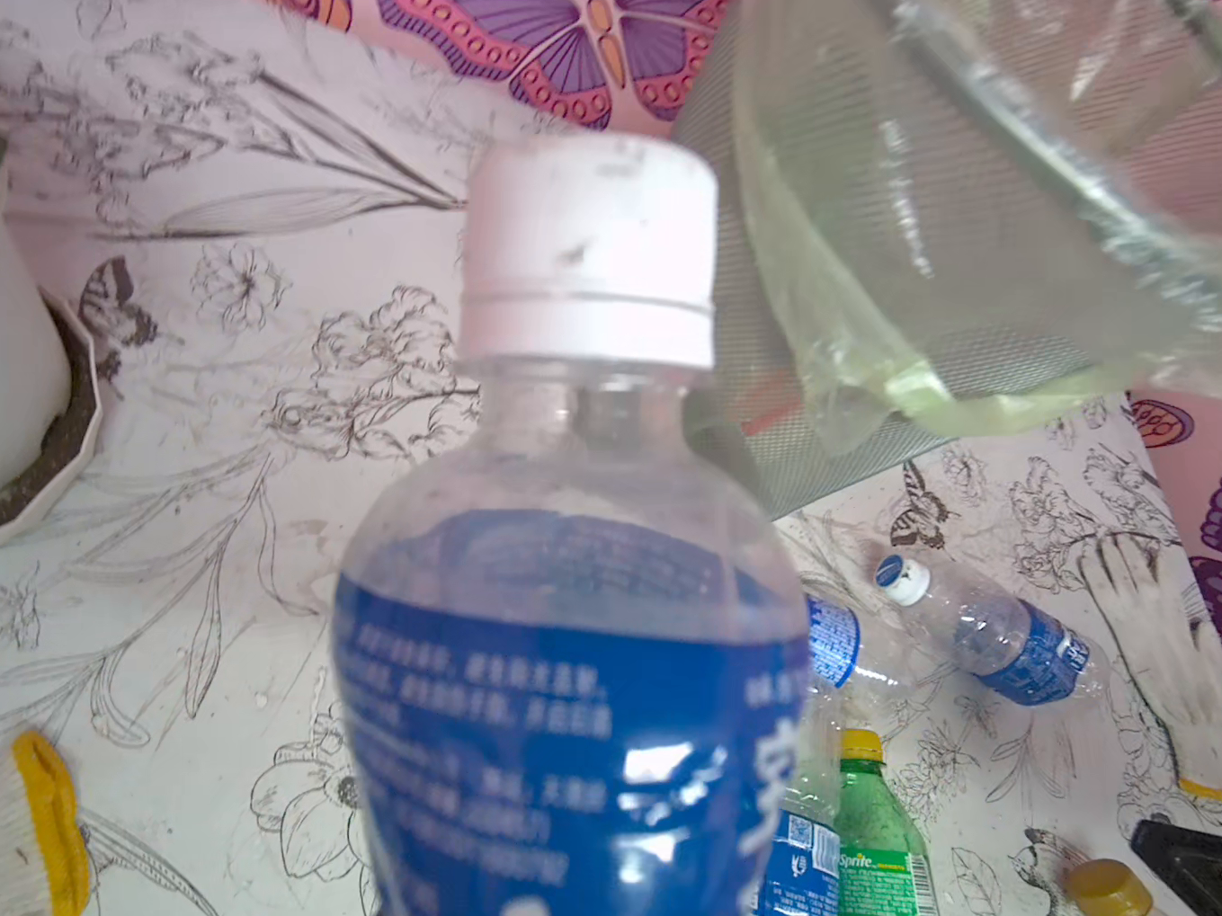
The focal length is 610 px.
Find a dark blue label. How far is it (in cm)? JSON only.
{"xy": [1037, 678], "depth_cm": 42.0}
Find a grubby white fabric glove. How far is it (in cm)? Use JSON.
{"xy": [1174, 655], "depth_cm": 55.1}
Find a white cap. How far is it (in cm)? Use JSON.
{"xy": [593, 210], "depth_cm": 6.3}
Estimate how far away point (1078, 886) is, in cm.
40.8
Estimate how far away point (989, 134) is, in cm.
17.2
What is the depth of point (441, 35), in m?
0.509
